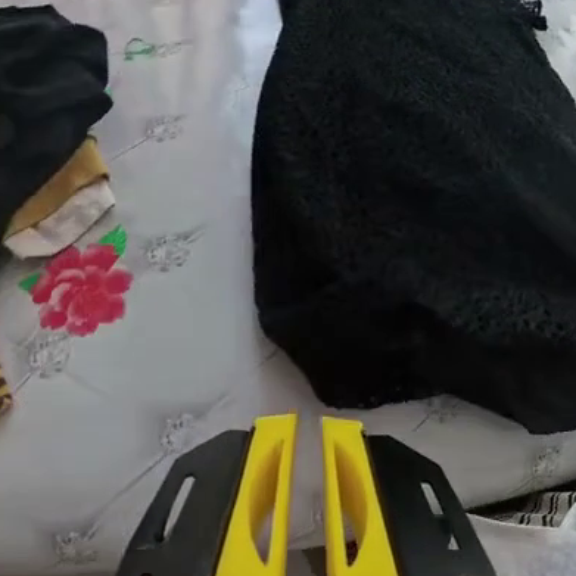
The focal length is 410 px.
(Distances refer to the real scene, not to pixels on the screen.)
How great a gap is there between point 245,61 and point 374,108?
0.493 ft

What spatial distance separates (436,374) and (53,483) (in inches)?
10.92

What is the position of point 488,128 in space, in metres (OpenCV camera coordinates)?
(0.207, -0.184, 0.415)

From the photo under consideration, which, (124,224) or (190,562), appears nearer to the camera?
(190,562)

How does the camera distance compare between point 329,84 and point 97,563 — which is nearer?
point 97,563

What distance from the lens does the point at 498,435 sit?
28.7cm

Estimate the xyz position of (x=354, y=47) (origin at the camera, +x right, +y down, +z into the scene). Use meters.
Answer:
(0.067, -0.275, 0.440)

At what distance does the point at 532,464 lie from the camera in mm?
286

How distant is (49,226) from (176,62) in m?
0.232

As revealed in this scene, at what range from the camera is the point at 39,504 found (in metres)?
0.227

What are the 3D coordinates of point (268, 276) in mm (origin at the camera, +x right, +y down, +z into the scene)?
(-14, -9, 310)

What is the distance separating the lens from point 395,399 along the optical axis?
0.278 metres

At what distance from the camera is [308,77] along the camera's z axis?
0.405 meters

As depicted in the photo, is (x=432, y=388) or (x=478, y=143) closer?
(x=432, y=388)

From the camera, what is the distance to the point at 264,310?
11.73 inches

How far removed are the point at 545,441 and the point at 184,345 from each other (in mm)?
303

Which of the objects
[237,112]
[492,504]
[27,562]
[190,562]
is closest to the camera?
[190,562]

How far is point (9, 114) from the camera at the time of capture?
11.09 inches

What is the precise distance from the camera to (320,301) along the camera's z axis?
28.6 cm

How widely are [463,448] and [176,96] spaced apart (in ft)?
1.349

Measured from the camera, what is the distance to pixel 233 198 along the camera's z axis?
34.6cm

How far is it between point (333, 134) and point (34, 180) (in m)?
0.251

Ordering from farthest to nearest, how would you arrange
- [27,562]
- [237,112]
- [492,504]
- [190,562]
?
[237,112], [492,504], [27,562], [190,562]
